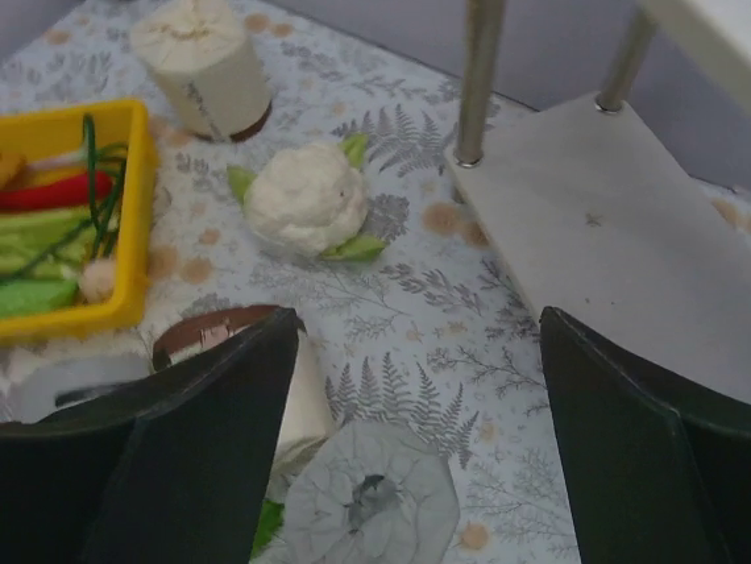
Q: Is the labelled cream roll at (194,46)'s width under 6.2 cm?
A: No.
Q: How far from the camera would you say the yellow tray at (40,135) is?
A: The yellow tray at (40,135) sits about 53.8 cm away.
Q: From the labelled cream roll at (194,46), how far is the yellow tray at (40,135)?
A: Roughly 20.0 cm in a straight line.
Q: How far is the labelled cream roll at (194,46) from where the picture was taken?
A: Roughly 49.9 cm from the viewpoint.
